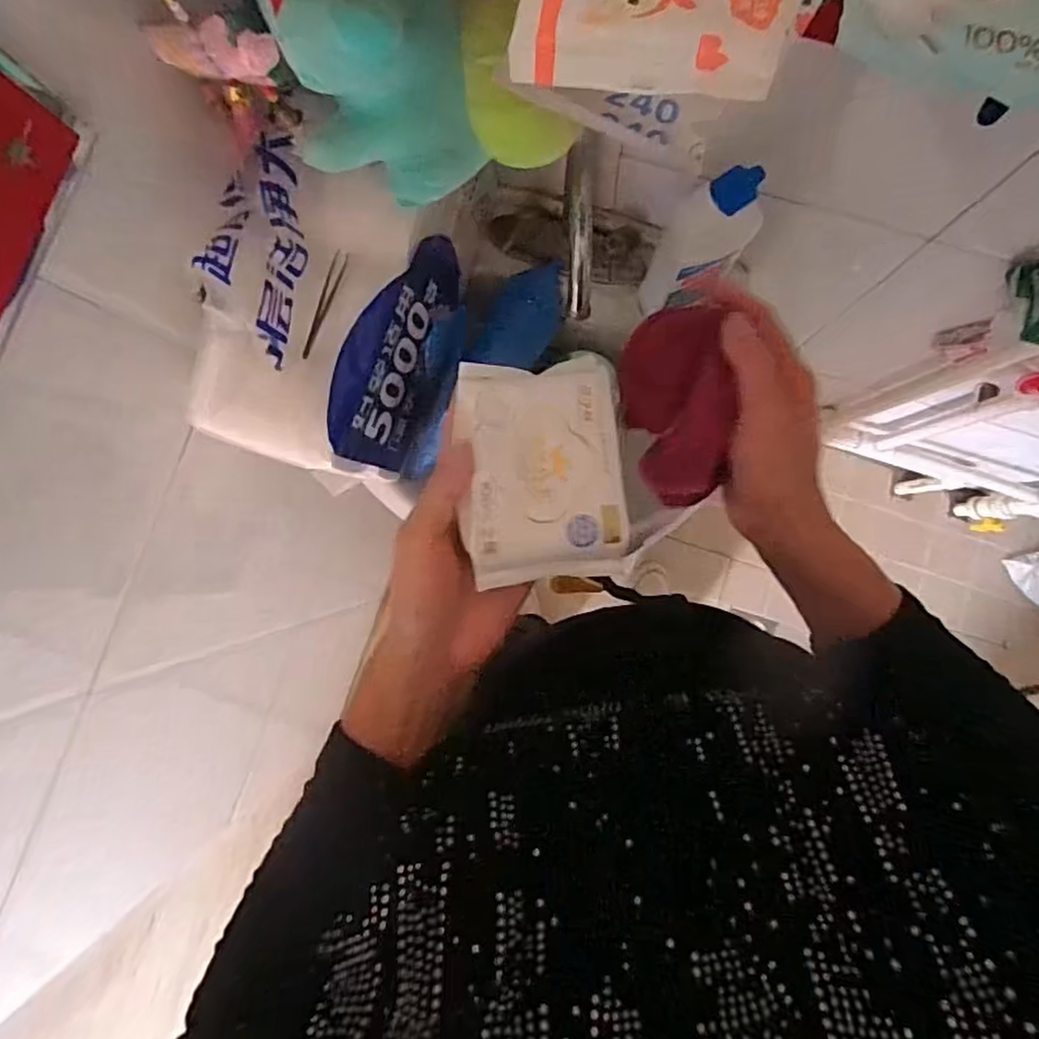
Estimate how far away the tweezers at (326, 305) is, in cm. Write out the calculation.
Edges: (343, 253), (304, 359)
Real span across the view ≈ 9.1 cm
Span in pixels = √((343 - 304)² + (359 - 253)²) = 113 px
Focal length ≈ 670 px
Depth = focal length · real span / span in pixels = 670 · 9.1 / 113 = 54.0 cm
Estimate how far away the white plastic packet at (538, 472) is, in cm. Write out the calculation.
Edges: (498, 366), (498, 589)
Real span across the view ≈ 12.6 cm
Span in pixels = 589 - 366 = 223 px
Depth = focal length · real span / span in pixels = 670 · 12.6 / 223 = 37.9 cm
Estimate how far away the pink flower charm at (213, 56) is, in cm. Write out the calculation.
Edges: (148, 40), (281, 57)
Real span across the view ≈ 8.2 cm
Span in pixels = √((281 - 148)² + (57 - 40)²) = 134 px
Depth = focal length · real span / span in pixels = 670 · 8.2 / 134 = 41.0 cm
